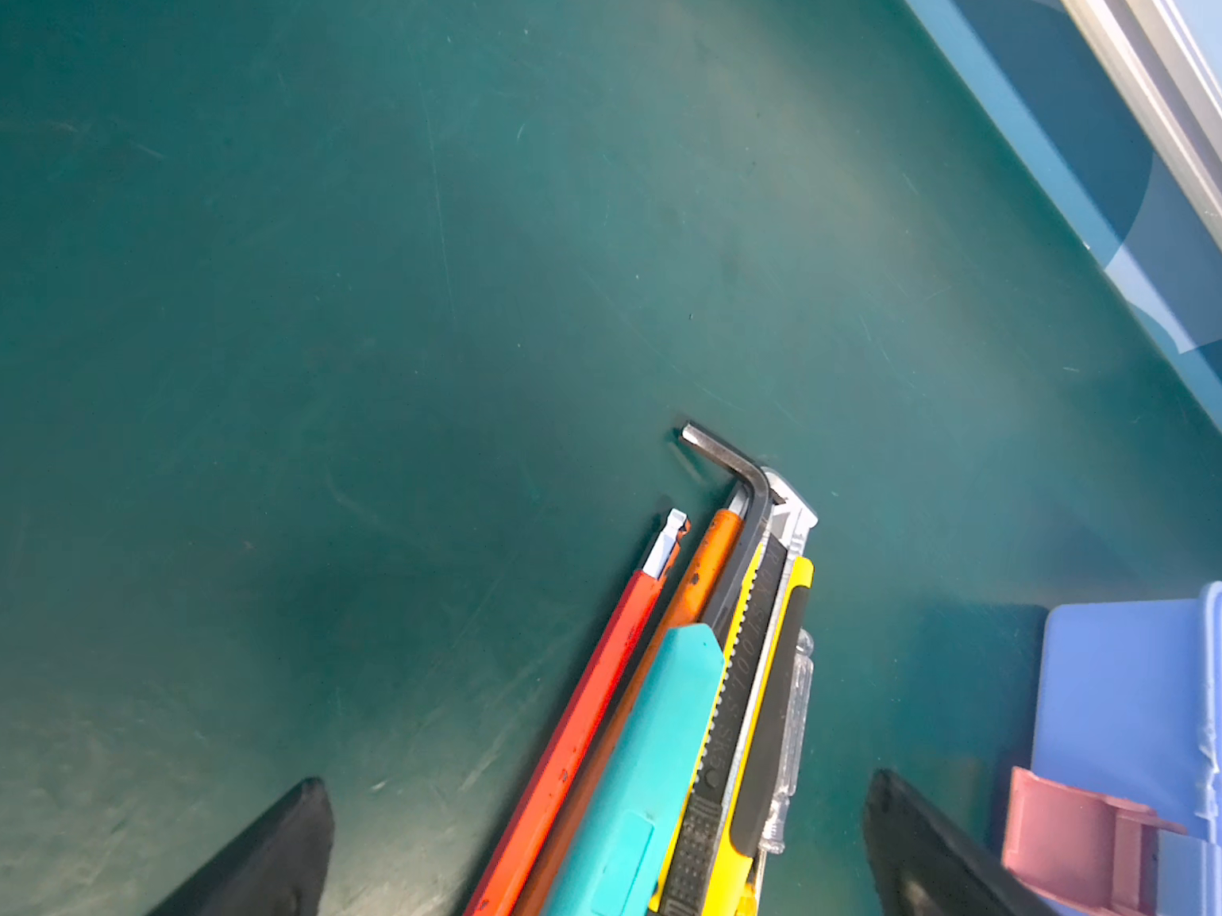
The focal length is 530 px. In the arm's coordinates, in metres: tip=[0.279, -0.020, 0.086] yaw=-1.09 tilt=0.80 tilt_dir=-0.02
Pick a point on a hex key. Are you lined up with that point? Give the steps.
Hex key: at (735, 469)
Where the gripper would land, going straight down: (480, 708)
Gap right in the picture ≈ 0.096 m
Gap up in the picture ≈ 0.075 m
Picture right, in the arm's axes = (cos(yaw), sin(yaw)) = (cos(-1.09), sin(-1.09)) = (0.462, -0.887)
Picture up, in the arm's axes = (-sin(yaw), cos(yaw)) = (0.887, 0.462)
Move = gap right × picture right + gap up × picture up = 0.096 × (0.462, -0.887) + 0.075 × (0.887, 0.462) = (0.111, -0.051) m
Goal = tip + move = (0.279, -0.020) + (0.111, -0.051) = (0.390, -0.071) m
Length of the move = √(0.111² + (-0.051)²) = 0.122 m
Lined up (within 0.02 m)? 0.122 ≥ 0.02, so no
